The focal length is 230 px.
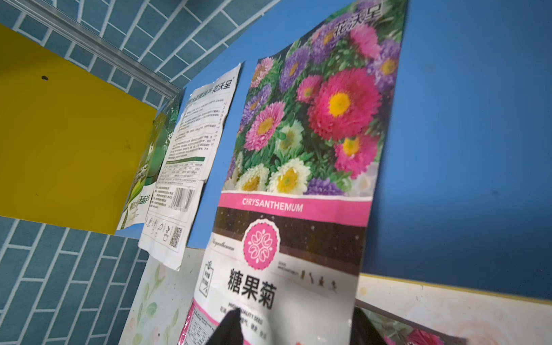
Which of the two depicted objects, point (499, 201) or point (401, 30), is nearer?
point (499, 201)

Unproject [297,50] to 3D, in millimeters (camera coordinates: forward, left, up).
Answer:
(159, -16, 76)

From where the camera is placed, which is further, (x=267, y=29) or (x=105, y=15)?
(x=105, y=15)

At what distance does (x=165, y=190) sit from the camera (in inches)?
9.34

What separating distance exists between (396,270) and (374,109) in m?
0.06

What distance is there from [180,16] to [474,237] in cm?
52.7

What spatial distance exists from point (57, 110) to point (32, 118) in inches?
1.02

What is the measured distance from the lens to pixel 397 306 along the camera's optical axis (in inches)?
7.28

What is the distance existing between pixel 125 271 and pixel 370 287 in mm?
694

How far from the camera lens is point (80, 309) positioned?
582 mm

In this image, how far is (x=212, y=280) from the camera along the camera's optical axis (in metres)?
0.14

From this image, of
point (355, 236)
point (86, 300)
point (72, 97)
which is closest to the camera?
point (355, 236)

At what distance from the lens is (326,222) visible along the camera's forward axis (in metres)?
0.10

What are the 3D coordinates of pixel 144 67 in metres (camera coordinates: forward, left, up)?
(0.650, 0.350, 0.260)

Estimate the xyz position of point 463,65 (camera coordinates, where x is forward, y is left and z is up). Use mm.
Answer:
(81, -68, 36)

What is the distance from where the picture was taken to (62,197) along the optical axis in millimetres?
311

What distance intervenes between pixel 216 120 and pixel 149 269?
20.98 inches

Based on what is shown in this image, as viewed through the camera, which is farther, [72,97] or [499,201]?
[72,97]

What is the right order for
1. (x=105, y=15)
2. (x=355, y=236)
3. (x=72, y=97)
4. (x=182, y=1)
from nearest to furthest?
(x=355, y=236), (x=72, y=97), (x=182, y=1), (x=105, y=15)

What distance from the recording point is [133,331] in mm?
531

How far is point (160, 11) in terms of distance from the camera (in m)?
0.45

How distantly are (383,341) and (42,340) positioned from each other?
2.656 ft

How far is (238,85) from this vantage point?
0.21 m
